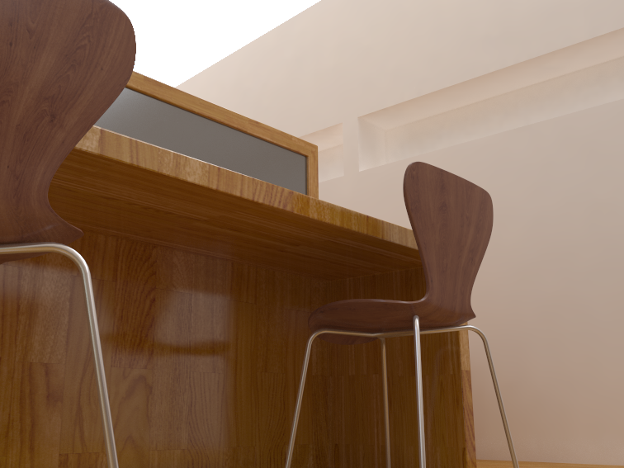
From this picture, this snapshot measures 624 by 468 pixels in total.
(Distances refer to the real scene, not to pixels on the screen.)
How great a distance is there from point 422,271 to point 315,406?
51 centimetres

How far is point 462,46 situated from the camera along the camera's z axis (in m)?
3.04

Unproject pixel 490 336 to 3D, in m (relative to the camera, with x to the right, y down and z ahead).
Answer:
(0.66, 0.38, 2.73)

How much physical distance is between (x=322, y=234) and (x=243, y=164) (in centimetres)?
55

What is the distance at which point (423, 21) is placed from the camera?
10.5 feet

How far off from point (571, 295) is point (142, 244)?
60.7 inches

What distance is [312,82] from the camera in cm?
356

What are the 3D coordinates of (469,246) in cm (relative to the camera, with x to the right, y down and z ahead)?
(36, 3, 172)

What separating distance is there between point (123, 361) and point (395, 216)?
168 cm

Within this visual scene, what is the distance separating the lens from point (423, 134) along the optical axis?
336 cm

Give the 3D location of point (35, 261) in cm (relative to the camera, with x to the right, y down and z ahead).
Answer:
(-59, 6, 154)

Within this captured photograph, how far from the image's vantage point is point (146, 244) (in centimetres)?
177

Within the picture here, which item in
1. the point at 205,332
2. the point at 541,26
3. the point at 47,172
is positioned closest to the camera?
the point at 47,172

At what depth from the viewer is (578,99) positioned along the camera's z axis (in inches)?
115

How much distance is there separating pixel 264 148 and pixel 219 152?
0.19m

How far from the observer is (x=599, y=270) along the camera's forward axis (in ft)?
8.27

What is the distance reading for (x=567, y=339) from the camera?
2547 millimetres

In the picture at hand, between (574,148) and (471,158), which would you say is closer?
(574,148)

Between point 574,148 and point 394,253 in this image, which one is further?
point 574,148

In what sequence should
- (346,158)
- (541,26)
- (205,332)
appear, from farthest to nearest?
1. (346,158)
2. (541,26)
3. (205,332)

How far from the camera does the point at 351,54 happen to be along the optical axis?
3431mm

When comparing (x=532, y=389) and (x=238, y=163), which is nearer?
(x=238, y=163)

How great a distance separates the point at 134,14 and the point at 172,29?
516 millimetres
